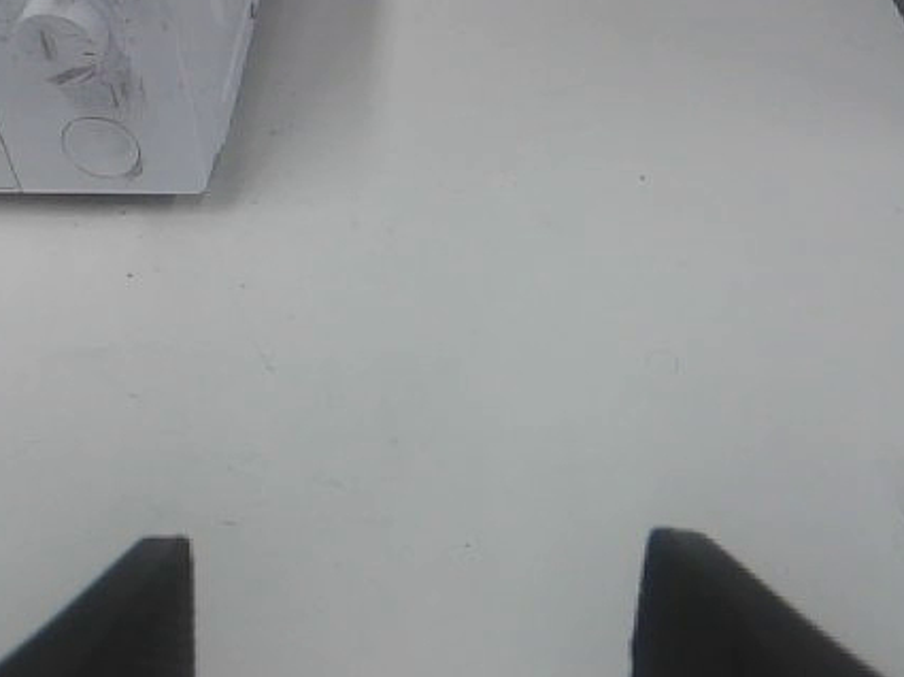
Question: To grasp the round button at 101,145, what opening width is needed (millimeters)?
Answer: I'd say 36 mm.

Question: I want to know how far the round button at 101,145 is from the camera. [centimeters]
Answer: That's 50.8 cm.

